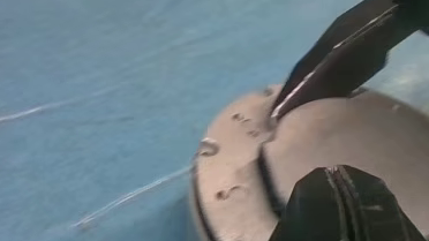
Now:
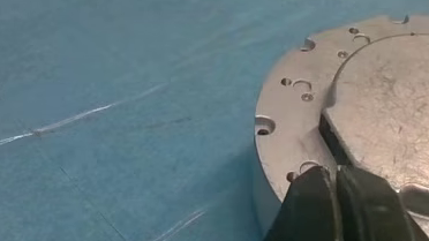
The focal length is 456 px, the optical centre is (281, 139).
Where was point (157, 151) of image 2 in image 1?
[100, 143]
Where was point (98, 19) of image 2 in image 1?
[61, 26]
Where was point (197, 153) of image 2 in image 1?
[136, 147]
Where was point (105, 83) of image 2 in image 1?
[61, 83]
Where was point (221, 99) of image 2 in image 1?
[163, 102]
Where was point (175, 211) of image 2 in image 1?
[110, 193]
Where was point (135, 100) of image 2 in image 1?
[86, 99]
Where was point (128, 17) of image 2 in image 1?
[88, 27]
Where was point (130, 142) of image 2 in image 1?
[78, 134]
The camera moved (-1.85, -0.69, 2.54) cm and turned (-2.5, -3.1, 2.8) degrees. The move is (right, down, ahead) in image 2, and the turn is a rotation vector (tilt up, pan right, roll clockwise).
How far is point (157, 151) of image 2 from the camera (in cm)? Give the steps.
Same point in image 1: (100, 143)
Lens distortion: small
With the camera's turn undone = (100, 143) rotated by (2.5, 3.1, -2.8) degrees = (128, 131)
Shift in x = 128 - 157 = -29 px
Pixels from centre = 128 - 281 = -153 px
Depth = (focal length * move right - pixels from centre * move ahead) / shift = (456 * (-1.85) - (-153) * 2.54) / (-29) = (-843.6 - (-388.62)) / (-29) = -454.98 / (-29) = 15.7 cm
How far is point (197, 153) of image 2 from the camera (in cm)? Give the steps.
Same point in image 1: (136, 147)
Lens distortion: small
With the camera's turn undone = (136, 147) rotated by (2.5, 3.1, -2.8) degrees = (163, 134)
Shift in x = 163 - 197 = -34 px
Pixels from centre = 163 - 281 = -118 px
Depth = (focal length * move right - pixels from centre * move ahead) / shift = (456 * (-1.85) - (-118) * 2.54) / (-34) = (-843.6 - (-299.72)) / (-34) = -543.88 / (-34) = 16.0 cm
